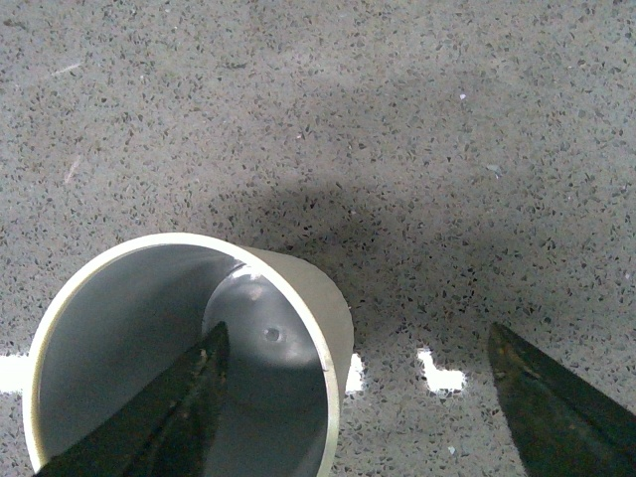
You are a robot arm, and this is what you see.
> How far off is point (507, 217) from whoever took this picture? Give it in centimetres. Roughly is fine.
Somewhere near 17cm.
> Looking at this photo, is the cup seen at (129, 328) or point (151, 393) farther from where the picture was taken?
The cup seen at (129, 328).
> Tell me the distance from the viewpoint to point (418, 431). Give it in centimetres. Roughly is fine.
Point (418, 431) sits about 18cm away.
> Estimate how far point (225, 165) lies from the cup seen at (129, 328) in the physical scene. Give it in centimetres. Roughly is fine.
Best guess: 9cm.
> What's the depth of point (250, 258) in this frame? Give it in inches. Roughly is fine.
Maybe 4in.
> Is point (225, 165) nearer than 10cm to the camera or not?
no
